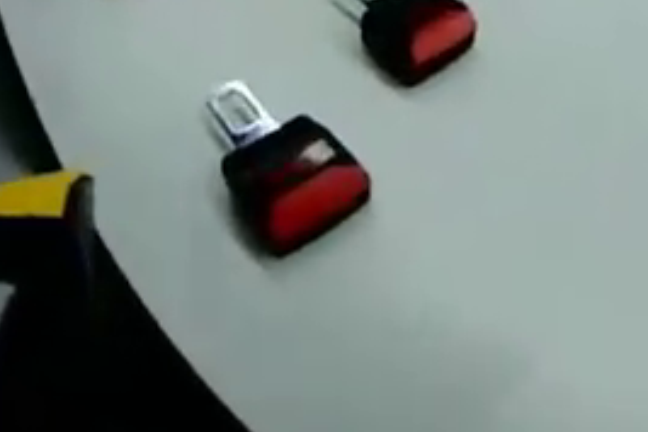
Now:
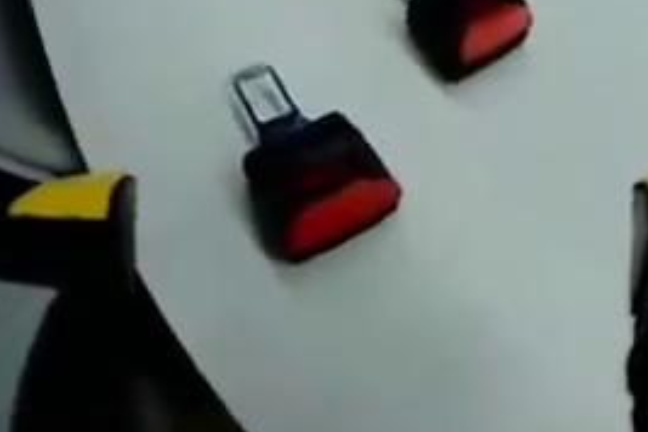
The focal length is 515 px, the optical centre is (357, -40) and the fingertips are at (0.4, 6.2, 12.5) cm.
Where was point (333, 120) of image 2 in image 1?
[300, 122]
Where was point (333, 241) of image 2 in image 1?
[313, 233]
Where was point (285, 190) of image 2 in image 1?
[260, 187]
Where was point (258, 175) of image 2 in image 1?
[235, 178]
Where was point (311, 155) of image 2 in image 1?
[282, 153]
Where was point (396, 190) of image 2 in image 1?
[365, 177]
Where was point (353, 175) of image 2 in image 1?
[322, 166]
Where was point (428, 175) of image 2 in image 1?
[394, 169]
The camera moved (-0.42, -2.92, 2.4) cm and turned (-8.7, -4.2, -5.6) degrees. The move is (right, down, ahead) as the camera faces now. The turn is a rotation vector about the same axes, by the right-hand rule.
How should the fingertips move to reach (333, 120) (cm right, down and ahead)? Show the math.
Match in image 1: (300, 122)
Lens distortion: small
Without the rotation = (300, 122) rotated by (8.7, 4.2, 5.6) degrees = (328, 35)
Parallax in y = 35 - 120 = -85 px
Pixels from centre = 35 - (-40) = 75 px
Depth = (focal length × move down - pixels from centre × move ahead) / parallax = (515 × (-2.92) - 75 × 2.4) / (-85) = (-1503.8 - 180) / (-85) = -1683.8 / (-85) = 19.8 cm
Right of the camera ≈ -1.0 cm
Down from the camera ≈ 6.3 cm
From the fingertips = (right, down, depth) - fingertips = (-1.0, 6.3, 19.8) - (0.4, 6.2, 12.5) = (-1.4, 0.1, 7.3) cm
If I closed now, would that point be between the fingertips? no
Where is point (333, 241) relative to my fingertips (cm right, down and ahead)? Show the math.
Match in image 1: (313, 233)
Lens distortion: significant, but it mostly cancels in the depth
Without the rotation = (313, 233) rotated by (8.7, 4.2, 5.6) degrees = (332, 135)
Parallax in y = 135 - 241 = -106 px
Pixels from centre = 135 - (-40) = 175 px
Depth = (focal length × move down - pixels from centre × move ahead) / parallax = (515 × (-2.92) - 175 × 2.4) / (-106) = (-1503.8 - 420) / (-106) = -1923.8 / (-106) = 18.1 cm
Right of the camera ≈ -0.9 cm
Down from the camera ≈ 11.1 cm
From the fingertips = (right, down, depth) - fingertips = (-0.9, 11.1, 18.1) - (0.4, 6.2, 12.5) = (-1.3, 4.9, 5.6) cm
If I closed now, would that point be between the fingertips? no
